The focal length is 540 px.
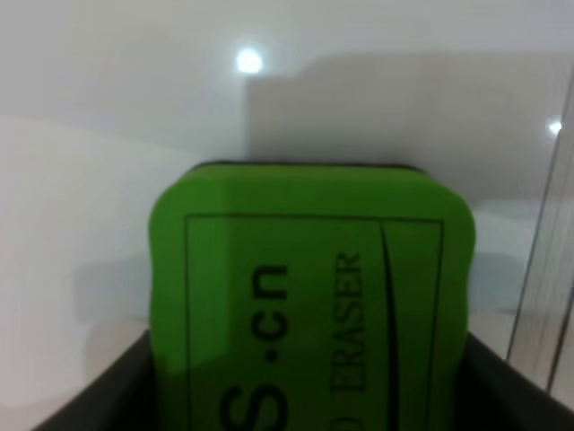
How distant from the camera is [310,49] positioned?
0.118m

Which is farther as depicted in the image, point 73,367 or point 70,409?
point 73,367

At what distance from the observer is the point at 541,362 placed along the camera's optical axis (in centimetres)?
14.2

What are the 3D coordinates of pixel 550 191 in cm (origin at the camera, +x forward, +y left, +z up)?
(12.8, -6.0, 0.6)

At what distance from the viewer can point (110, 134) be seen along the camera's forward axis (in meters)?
0.121

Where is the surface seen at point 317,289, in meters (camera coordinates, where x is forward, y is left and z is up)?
(0.096, -0.005, -0.013)

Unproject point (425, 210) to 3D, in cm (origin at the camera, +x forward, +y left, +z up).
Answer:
(9.4, -2.3, 0.1)

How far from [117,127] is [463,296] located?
3.14 inches

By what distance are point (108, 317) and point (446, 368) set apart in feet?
0.265

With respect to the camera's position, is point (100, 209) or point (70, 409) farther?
point (100, 209)

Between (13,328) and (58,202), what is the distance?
3.4 cm

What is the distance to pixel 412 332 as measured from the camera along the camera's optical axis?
0.097 meters

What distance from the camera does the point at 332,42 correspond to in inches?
4.64

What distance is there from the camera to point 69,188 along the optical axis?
125 millimetres

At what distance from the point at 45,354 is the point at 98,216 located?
0.129 feet

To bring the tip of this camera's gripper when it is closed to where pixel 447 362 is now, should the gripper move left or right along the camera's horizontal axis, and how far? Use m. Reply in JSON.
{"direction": "right", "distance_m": 0.026}

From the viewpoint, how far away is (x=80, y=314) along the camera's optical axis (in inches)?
5.29

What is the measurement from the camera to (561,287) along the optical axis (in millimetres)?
135

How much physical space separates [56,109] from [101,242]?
0.103 ft

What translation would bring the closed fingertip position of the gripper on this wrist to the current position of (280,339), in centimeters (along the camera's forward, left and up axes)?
(-2.3, 0.4, 0.8)

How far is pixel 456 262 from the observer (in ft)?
0.313

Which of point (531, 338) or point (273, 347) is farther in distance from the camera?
point (531, 338)

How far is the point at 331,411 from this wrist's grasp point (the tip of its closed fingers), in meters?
0.022

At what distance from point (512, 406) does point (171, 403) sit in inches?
2.26
